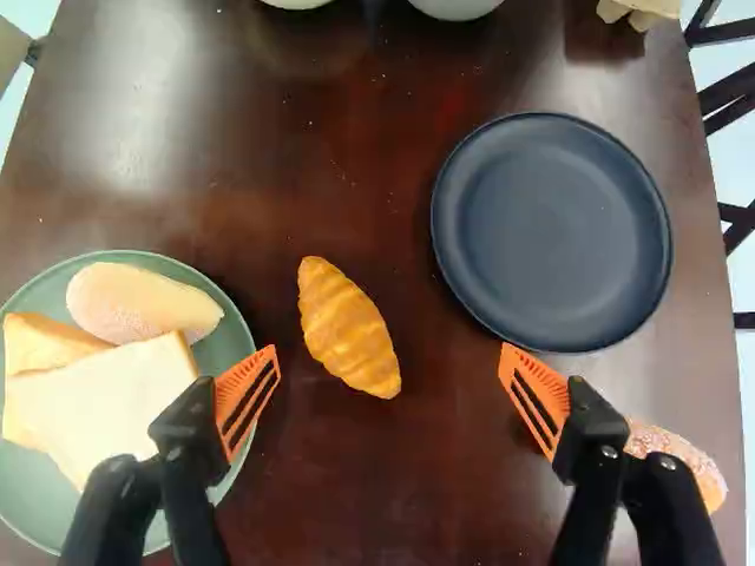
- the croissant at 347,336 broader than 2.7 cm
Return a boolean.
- true
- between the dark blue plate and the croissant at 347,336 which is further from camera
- the dark blue plate
